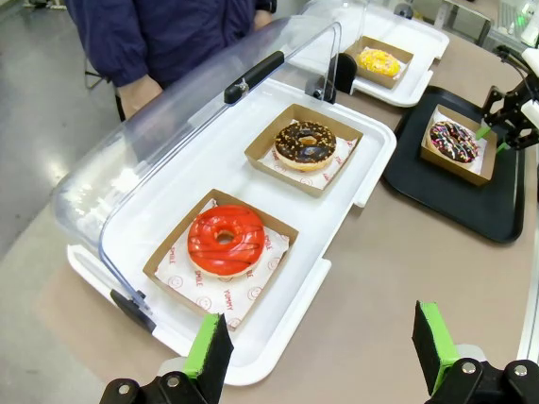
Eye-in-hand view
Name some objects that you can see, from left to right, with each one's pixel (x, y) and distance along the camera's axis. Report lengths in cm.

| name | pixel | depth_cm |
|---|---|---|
| clear plastic cover | [85, 202] | 23.9 |
| white plastic tray | [214, 158] | 49.8 |
| red frosted donut | [228, 240] | 40.1 |
| brown cardboard box | [263, 142] | 49.9 |
| chocolate donut | [306, 145] | 49.8 |
| yellow donut | [375, 60] | 65.5 |
| brown cardboard box | [405, 57] | 71.6 |
| white plastic tray | [428, 44] | 79.6 |
| chocolate donut | [451, 140] | 53.3 |
| black tray | [494, 210] | 51.2 |

